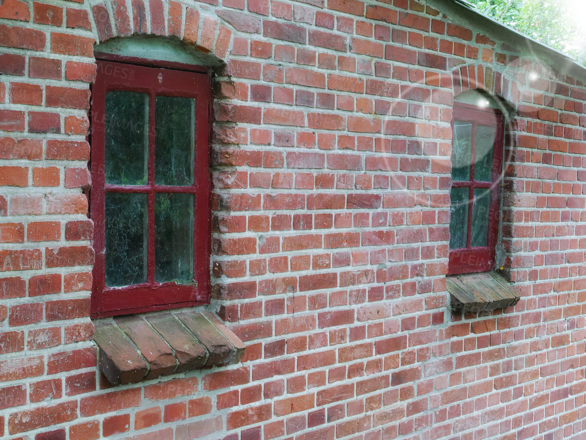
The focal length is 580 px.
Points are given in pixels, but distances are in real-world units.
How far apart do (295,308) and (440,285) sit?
3.80 feet

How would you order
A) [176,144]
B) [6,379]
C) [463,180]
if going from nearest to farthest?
[6,379], [176,144], [463,180]

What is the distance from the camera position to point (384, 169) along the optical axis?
3.31 m

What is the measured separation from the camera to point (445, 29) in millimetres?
3613

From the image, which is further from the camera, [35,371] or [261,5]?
[261,5]

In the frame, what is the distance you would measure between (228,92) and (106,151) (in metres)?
0.62

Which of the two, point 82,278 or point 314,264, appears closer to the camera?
point 82,278

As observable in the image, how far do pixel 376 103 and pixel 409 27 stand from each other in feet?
1.78

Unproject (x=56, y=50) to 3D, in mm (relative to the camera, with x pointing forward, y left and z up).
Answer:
(2150, 889, 636)

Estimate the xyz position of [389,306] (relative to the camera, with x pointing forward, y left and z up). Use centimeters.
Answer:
(337, -56, -50)

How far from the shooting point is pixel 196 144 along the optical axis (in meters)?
2.69

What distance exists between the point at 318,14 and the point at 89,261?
66.5 inches

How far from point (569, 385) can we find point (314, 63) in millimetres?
3417

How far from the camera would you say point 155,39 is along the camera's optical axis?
250 centimetres

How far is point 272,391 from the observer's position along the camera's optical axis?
285cm

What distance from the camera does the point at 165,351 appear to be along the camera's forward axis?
2.37 m

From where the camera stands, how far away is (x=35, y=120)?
6.93 feet

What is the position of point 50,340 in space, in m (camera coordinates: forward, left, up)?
(2.16, 0.91, -0.45)

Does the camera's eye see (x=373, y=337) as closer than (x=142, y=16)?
No

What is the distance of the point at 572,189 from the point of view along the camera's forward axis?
4595 mm

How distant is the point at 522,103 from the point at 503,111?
0.15 m

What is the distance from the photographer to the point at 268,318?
2.82m

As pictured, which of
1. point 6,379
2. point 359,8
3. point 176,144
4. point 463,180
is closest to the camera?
point 6,379
